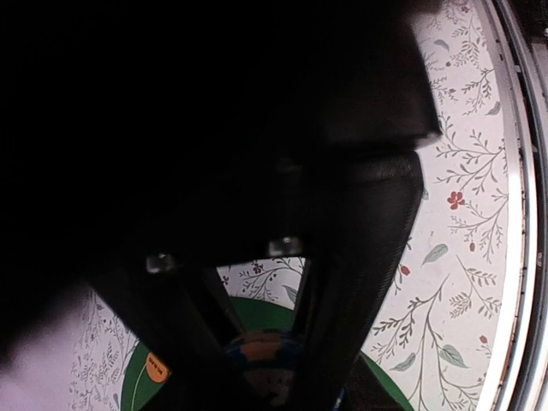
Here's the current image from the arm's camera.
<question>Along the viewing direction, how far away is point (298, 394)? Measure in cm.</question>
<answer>5.9 cm</answer>
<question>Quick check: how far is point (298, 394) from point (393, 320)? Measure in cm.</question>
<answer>22.5 cm</answer>
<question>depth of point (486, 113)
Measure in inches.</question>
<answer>9.9 in</answer>
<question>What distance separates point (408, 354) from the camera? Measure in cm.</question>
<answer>22.5 cm</answer>
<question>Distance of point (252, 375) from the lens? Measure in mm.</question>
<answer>71 mm</answer>
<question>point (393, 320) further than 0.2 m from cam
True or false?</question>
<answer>true</answer>
